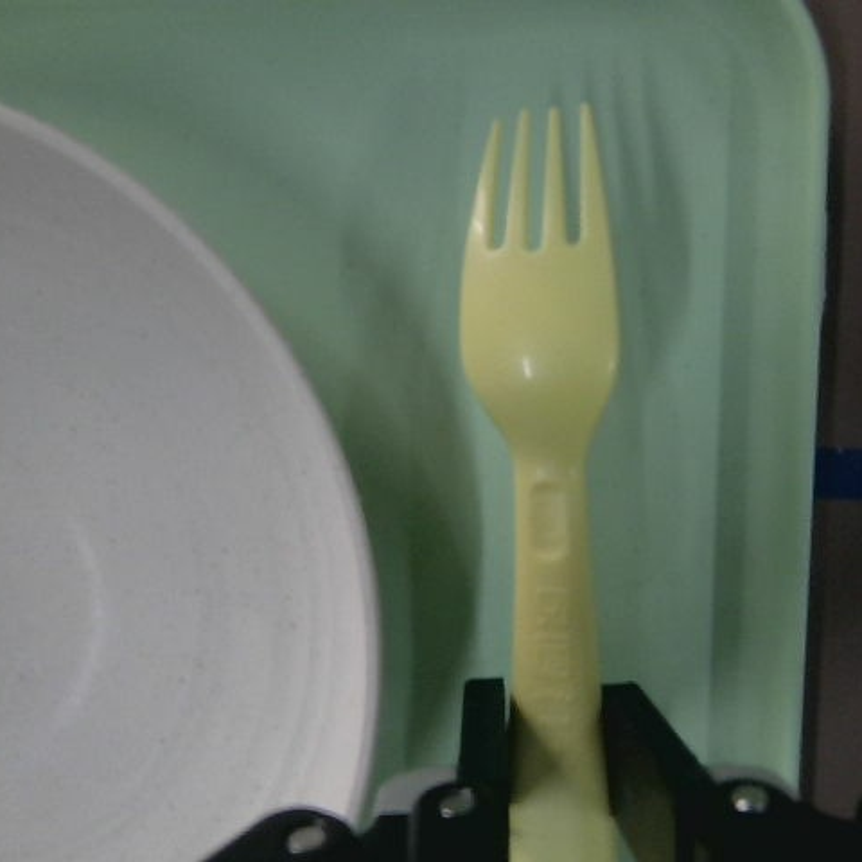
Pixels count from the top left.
Query: How deep is the plate at 148,627 relative to the fingertips, in the gripper's pointing direction?
Result: 0.007 m
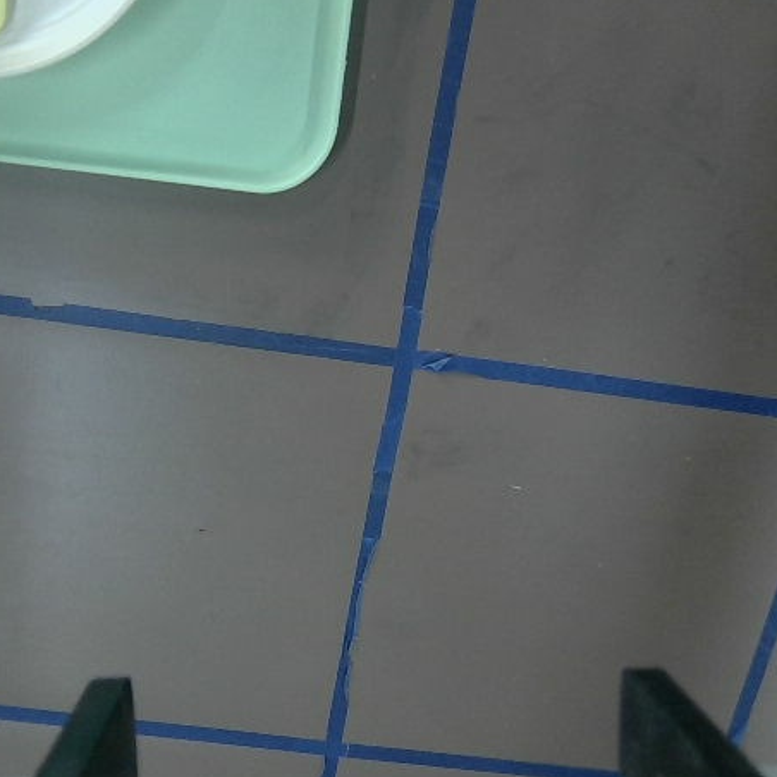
Query: How deep is the plate at 52,24 relative to the fingertips, in the gripper's pointing direction?
a: 0.307 m b: 0.220 m
Result: b
